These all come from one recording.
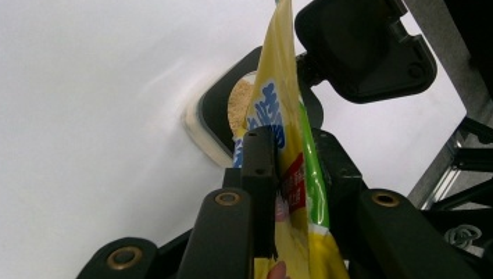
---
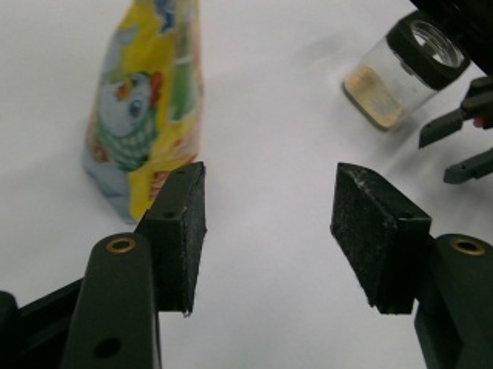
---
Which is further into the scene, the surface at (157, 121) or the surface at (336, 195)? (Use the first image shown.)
The farther one is the surface at (157, 121).
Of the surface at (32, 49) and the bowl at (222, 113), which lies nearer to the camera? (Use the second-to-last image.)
It's the bowl at (222, 113).
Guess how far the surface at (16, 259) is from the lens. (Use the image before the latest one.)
Somewhere near 8.6 in.
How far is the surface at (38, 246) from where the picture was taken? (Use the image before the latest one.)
Somewhere near 8.8 in.
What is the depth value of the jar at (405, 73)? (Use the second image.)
Approximately 11.9 in.
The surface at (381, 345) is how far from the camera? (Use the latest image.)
Roughly 9.7 in.
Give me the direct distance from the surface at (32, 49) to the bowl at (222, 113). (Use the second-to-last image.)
That's roughly 6.0 in.
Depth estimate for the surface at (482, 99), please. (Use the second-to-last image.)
Approximately 50.0 in.
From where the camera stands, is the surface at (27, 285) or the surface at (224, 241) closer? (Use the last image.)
Should be the surface at (27, 285).
